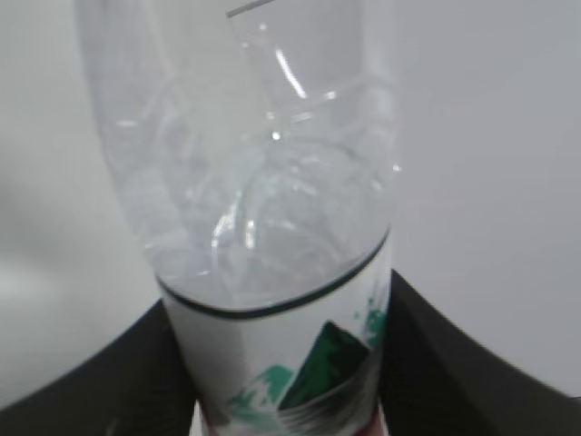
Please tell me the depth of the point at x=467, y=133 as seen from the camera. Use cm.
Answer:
Depth: 36.5 cm.
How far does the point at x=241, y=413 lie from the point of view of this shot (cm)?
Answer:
Estimated at 8.8 cm.
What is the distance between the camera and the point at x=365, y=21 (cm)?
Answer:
The depth is 32.7 cm.
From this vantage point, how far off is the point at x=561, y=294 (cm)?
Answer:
About 32.4 cm from the camera.
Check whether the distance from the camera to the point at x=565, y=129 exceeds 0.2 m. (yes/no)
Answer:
Yes
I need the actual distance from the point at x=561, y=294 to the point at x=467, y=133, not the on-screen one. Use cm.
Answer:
About 13.9 cm, straight-line.
